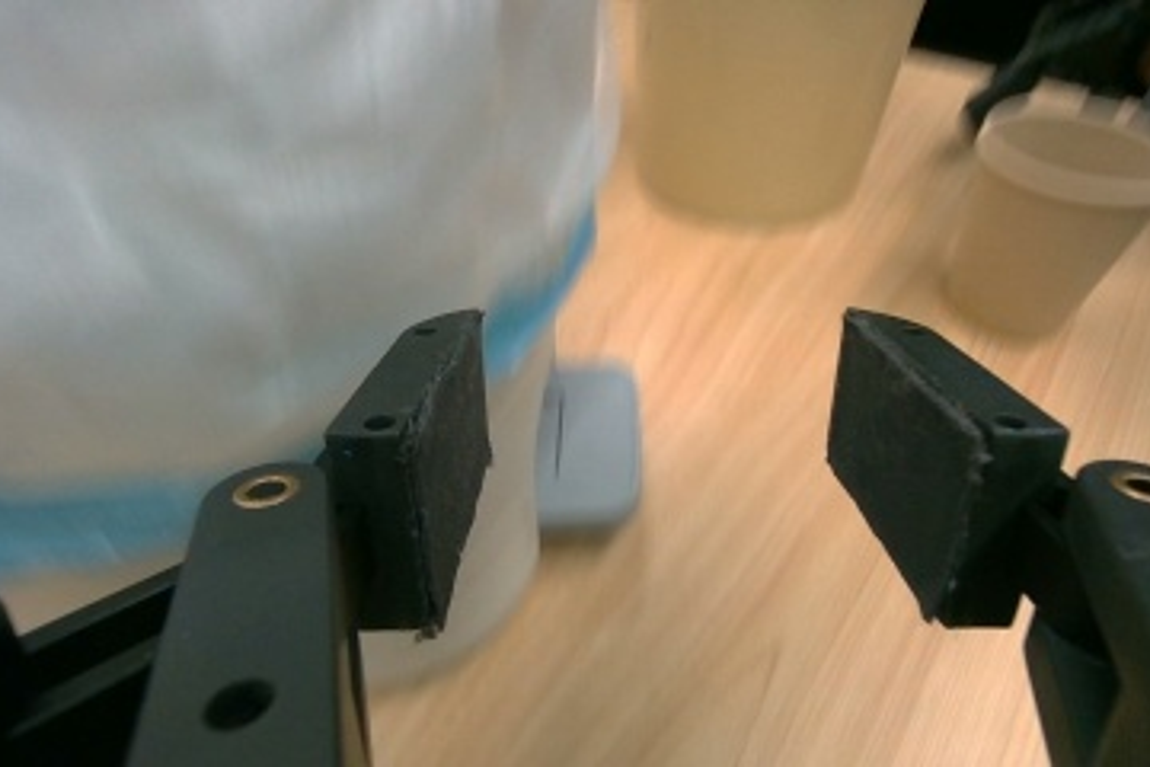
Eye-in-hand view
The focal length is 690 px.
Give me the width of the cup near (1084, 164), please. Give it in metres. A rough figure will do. I'd put it at 0.07 m.
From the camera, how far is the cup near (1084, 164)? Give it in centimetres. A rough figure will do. 30 cm.
